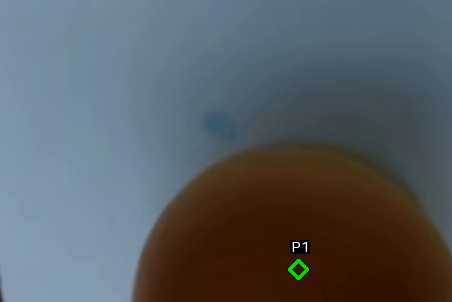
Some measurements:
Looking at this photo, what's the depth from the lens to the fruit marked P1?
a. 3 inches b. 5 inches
b
